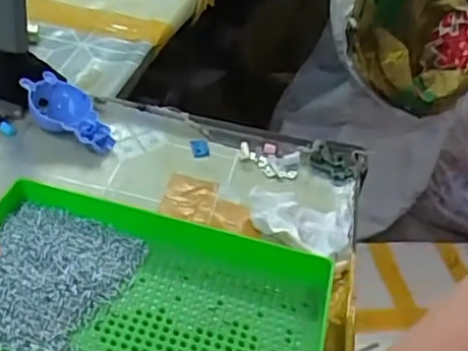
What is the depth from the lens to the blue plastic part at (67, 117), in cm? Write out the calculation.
Edges: (20, 84), (115, 141)
Actual size across the view ≈ 10.5 cm
Apparent size = sqrt((115 - 20)^2 + (141 - 84)^2) = 111 px
Focal length ≈ 630 px
Depth = focal length * actual size / apparent size = 630 * 10.5 / 111 = 59.6 cm
